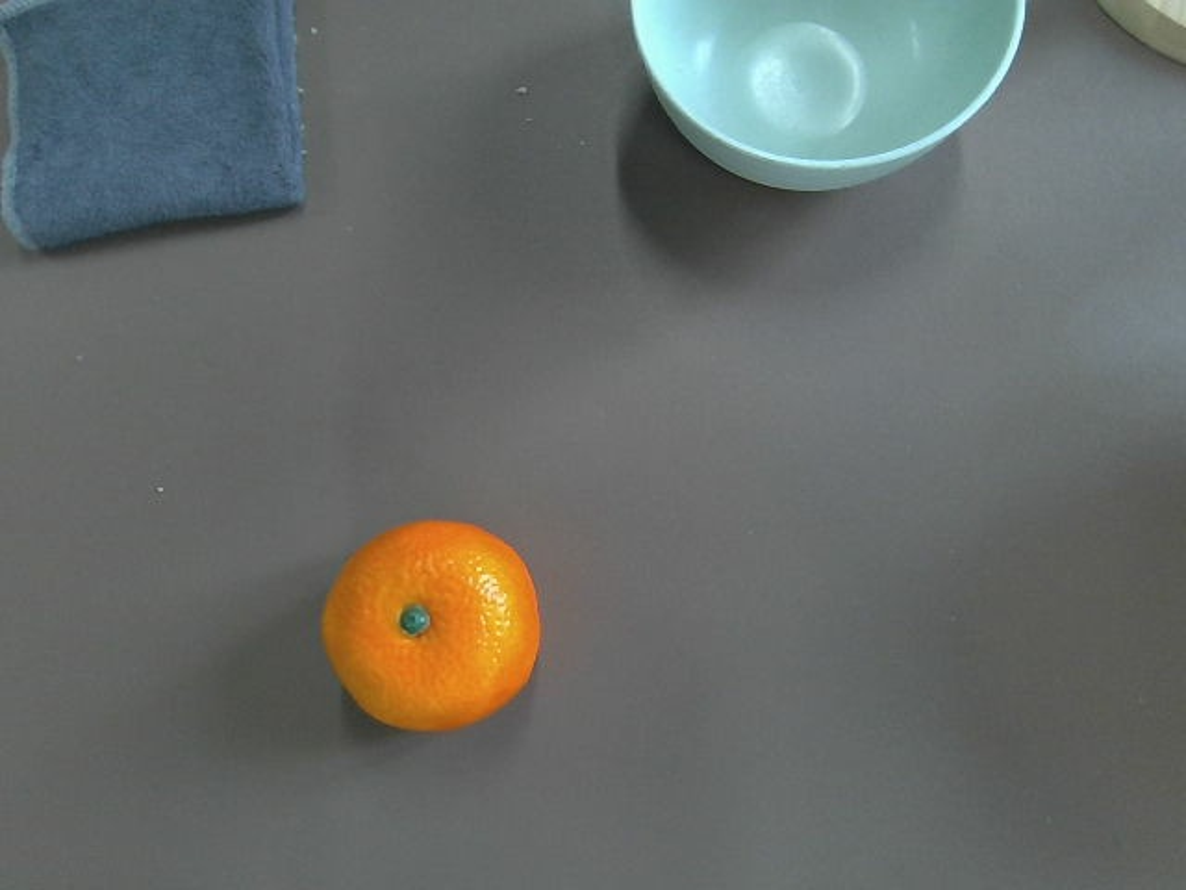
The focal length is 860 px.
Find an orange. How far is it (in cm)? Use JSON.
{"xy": [430, 620], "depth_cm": 27.2}
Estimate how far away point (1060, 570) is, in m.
0.312
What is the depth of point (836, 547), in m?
0.320
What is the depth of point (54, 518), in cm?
34.4
